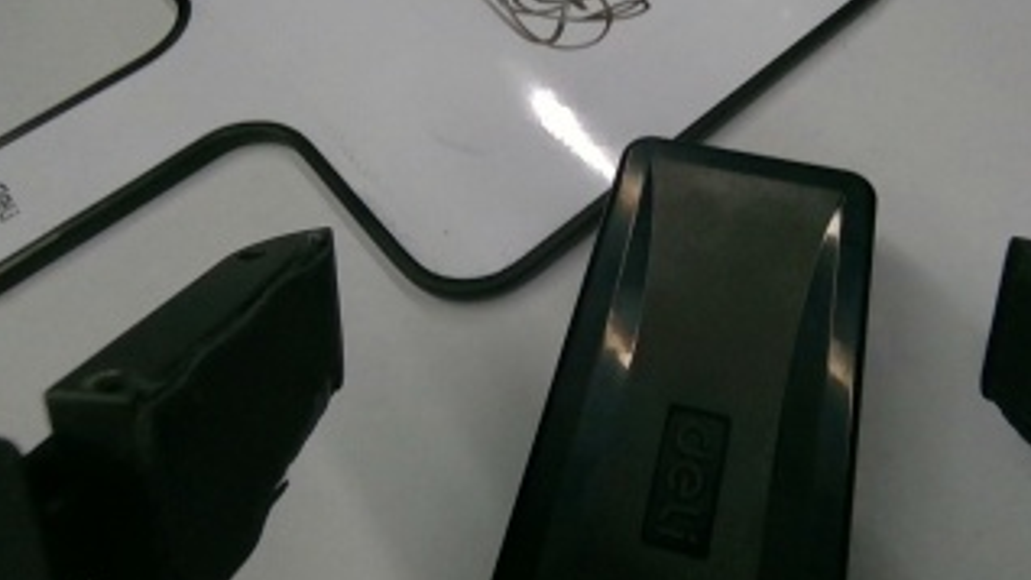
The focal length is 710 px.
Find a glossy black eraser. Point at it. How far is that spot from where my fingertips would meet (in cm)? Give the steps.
Where the fingertips would meet: pixel (644, 244), depth ≈ 11.2 cm
Glossy black eraser: pixel (705, 383), depth ≈ 11.4 cm
Ahead = object depth - fingertip depth = 11.4 - 11.2 = 0.2 cm
Right of the fingertips ≈ 1.0 cm
Down from the fingertips ≈ 2.3 cm
Distance = √(ahead² + right² + down²) = √(0.2² + 1.0² + 2.3²) = 2.5 cm
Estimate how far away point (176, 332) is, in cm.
6.6
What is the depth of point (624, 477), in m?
0.107
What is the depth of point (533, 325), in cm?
14.8
